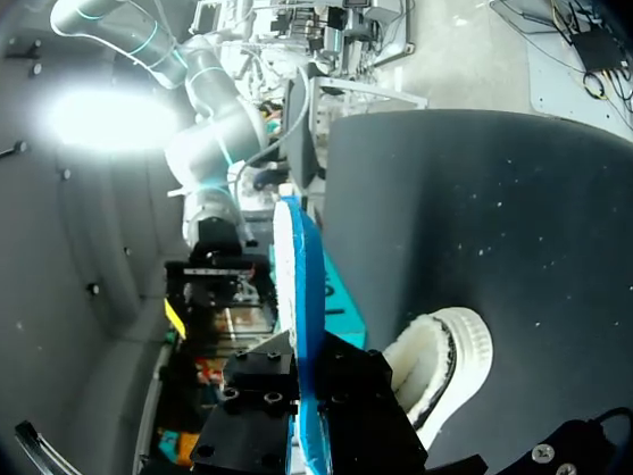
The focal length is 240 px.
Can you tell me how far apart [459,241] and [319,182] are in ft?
3.885

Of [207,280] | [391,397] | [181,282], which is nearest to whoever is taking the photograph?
[391,397]

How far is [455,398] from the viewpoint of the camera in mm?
139

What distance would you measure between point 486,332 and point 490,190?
0.358 feet

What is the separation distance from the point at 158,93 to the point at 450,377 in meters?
4.531

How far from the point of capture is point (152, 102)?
8.435 ft

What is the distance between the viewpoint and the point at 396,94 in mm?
1165

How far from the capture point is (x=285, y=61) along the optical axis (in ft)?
10.107

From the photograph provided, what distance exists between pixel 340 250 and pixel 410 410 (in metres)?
0.420

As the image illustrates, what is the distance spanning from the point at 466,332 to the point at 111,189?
11.813 feet

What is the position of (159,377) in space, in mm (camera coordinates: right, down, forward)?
(-2109, 1897, 2325)

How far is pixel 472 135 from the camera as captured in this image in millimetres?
158

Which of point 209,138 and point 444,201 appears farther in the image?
point 209,138

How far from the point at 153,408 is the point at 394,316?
3.336 m

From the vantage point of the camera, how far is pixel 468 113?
0.512ft

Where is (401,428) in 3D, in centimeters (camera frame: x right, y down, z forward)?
(2.7, 5.7, 5.2)

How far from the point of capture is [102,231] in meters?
2.155

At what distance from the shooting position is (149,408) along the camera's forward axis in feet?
6.113

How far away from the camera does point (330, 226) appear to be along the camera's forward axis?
2.089 feet

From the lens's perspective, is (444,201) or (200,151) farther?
(200,151)

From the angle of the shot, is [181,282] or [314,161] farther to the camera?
[314,161]

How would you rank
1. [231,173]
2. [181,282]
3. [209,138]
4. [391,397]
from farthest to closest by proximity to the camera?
[231,173]
[209,138]
[181,282]
[391,397]

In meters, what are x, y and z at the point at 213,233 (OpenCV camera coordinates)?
(-0.139, -0.006, 0.304)
